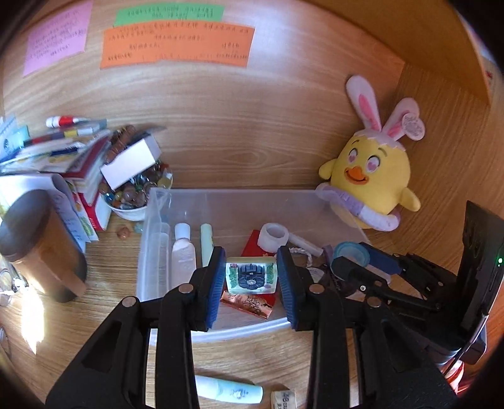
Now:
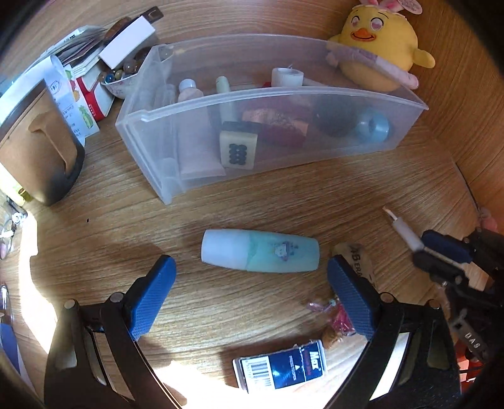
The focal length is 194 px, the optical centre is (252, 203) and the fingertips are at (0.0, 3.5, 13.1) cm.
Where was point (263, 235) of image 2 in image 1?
[227, 383]
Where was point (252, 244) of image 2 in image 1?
[219, 389]
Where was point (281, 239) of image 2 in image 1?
[238, 387]
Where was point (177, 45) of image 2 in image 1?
[175, 192]
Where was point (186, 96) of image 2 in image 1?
[180, 248]
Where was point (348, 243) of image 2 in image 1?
[282, 391]
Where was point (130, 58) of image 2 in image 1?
[130, 185]
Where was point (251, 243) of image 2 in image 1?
[219, 388]
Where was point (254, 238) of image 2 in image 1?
[220, 385]
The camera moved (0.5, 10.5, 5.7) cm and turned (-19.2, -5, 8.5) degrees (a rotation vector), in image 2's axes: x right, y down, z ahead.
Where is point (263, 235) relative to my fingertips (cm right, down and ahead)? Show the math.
Match in image 1: (227, 383)
Lens distortion: too large to triangulate
Depth ≈ 11.4 cm
Right of the camera = (x - centre x) · depth / focal length = (263 - 252) · 11.4 / 194 = 0.6 cm
Down from the camera = (y - centre y) · depth / focal length = (235 - 203) · 11.4 / 194 = 1.9 cm
Offset = (right, down, depth) - fingertips = (0.6, 1.9, 11.4) - (0.0, 3.5, 13.1) = (0.6, -1.6, -1.7) cm
Would the fingertips close on that exact spot? no
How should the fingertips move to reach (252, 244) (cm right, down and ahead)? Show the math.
Match in image 1: (219, 389)
Lens distortion: too large to triangulate
Depth ≈ 11.1 cm
Right of the camera = (x - centre x) · depth / focal length = (252 - 252) · 11.1 / 194 = 0.0 cm
Down from the camera = (y - centre y) · depth / focal length = (244 - 203) · 11.1 / 194 = 2.3 cm
Offset = (right, down, depth) - fingertips = (0.0, 2.3, 11.1) - (0.0, 3.5, 13.1) = (0.0, -1.2, -2.0) cm
Would the fingertips close on that exact spot? maybe
